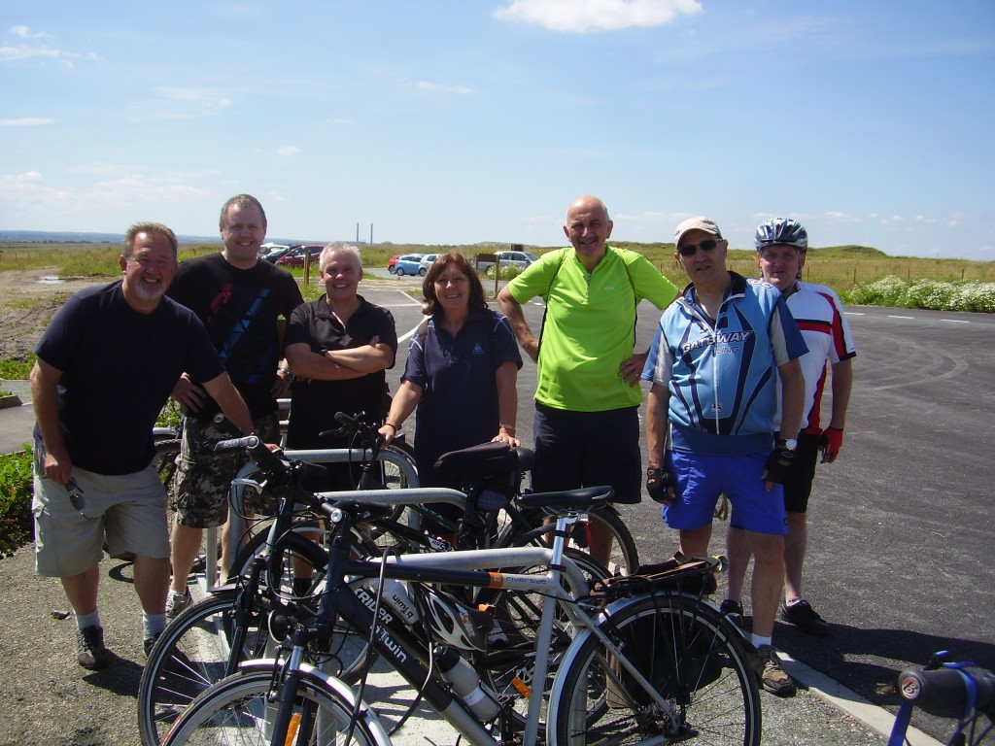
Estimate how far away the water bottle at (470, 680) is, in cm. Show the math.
Edge pixels: (436, 647), (495, 718)
Real span ≈ 31.6 cm
Span in pixels = sqrt((495 - 436)^2 + (718 - 647)^2) = 92 px
Focal length ≈ 840 px
Depth = focal length * real span / span in pixels = 840 * 31.6 / 92 = 288.5 cm
